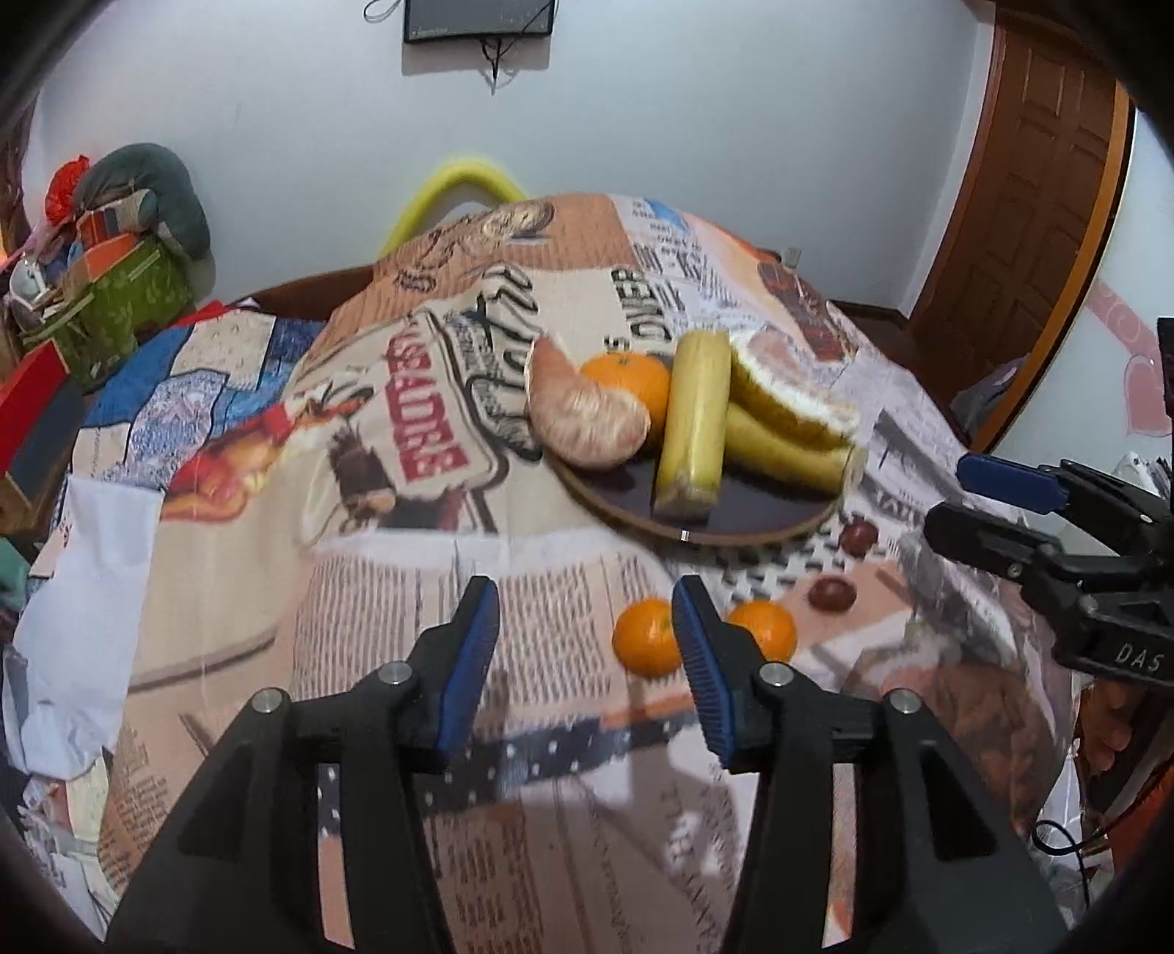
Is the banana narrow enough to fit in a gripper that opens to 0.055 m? Yes
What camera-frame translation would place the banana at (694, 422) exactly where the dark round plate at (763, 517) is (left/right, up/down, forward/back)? Right by 0.044 m, down by 0.051 m, forward by 0.013 m
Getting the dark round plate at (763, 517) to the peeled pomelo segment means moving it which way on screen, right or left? Left
